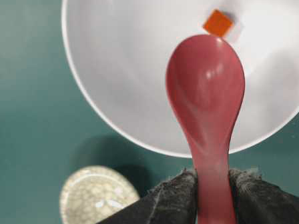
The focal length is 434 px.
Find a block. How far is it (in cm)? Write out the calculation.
Position in the image: (218, 22)
Edges: (208, 18), (227, 30)
Span in the image = √((227 − 208)² + (30 − 18)²) = 22 px
Real span ≈ 1.5 cm
Distance from the camera = focal length × real span / span in the image = 434 × 1.5 / 22 = 29.6 cm
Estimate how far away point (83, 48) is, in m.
0.263
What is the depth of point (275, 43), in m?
0.283
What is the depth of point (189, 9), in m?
0.296
